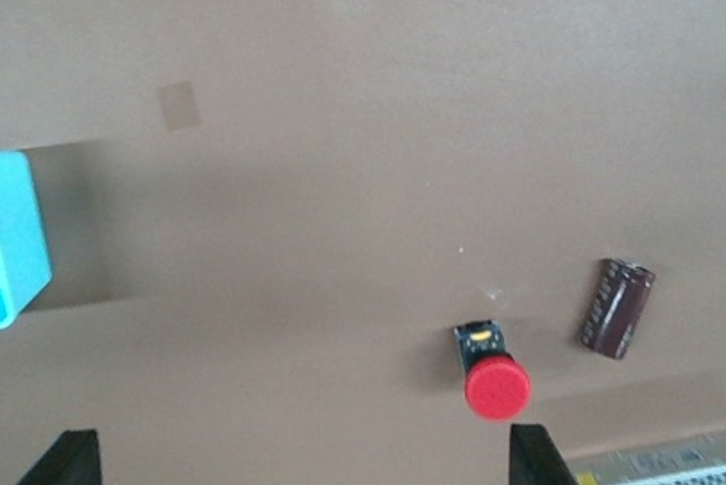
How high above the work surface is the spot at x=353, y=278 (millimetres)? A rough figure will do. 0
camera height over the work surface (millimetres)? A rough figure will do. 460
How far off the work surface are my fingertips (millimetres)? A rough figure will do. 305
